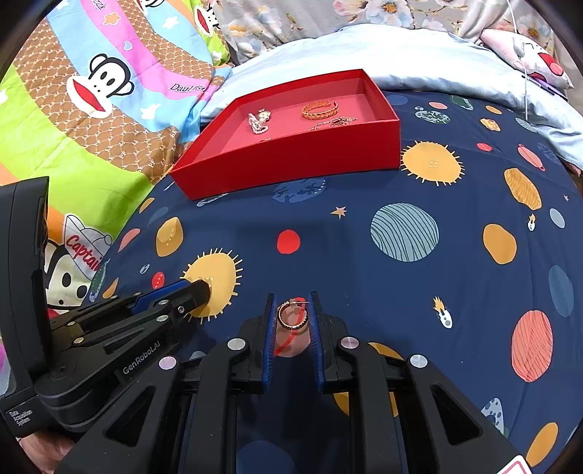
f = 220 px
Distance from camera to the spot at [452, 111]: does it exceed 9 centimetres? Yes
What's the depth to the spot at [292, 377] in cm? Approx. 11.7 centimetres
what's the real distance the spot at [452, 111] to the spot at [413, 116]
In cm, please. Approx. 7.9 centimetres
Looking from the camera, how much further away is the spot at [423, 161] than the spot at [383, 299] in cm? Approx. 5.3 centimetres
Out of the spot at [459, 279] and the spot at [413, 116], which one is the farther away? The spot at [413, 116]
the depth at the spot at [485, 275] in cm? Approx. 10.8 centimetres
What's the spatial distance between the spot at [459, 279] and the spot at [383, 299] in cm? Approx. 5.4 centimetres
